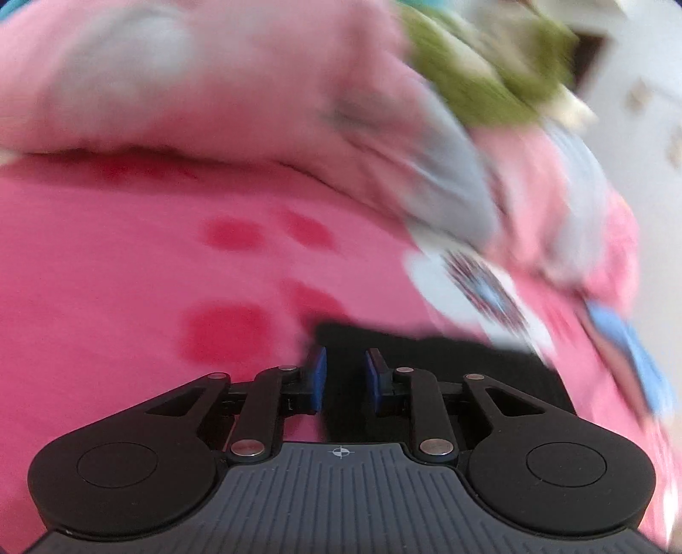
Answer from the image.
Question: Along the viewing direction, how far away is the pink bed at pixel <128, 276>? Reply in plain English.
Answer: Approximately 5.4in.

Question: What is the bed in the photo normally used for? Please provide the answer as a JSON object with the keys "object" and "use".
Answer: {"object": "bed", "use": "sleeping or resting"}

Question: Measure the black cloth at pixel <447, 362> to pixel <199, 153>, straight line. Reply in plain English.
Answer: I get 9.5in.

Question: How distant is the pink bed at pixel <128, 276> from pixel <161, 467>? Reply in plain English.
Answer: Best guess: 4.8in.

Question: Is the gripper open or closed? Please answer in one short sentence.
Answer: The gripper is open.

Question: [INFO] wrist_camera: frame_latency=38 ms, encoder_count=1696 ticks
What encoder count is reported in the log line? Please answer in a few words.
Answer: 1696 ticks

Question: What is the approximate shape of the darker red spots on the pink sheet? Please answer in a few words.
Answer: Roughly round

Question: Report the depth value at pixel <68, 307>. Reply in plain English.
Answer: Roughly 4.2in.

